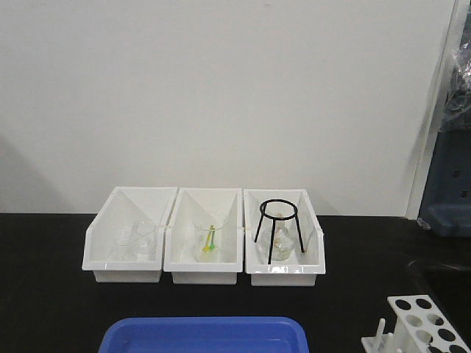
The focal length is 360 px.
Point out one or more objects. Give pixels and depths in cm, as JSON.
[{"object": "glass beaker with spatulas", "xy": [208, 245], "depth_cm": 81.9}, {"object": "blue pegboard drying rack", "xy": [445, 210], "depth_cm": 92.1}, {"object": "green plastic spatula", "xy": [212, 246], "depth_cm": 83.0}, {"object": "yellow plastic spatula", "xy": [207, 247], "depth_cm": 82.3}, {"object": "black metal tripod stand", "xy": [284, 200], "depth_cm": 88.2}, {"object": "clear plastic bag", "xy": [452, 119], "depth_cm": 78.2}]
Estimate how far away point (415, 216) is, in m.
0.968
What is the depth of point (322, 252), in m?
0.714
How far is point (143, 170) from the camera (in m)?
0.938
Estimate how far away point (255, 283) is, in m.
0.742
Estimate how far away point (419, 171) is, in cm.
92.1
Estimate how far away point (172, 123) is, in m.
0.888
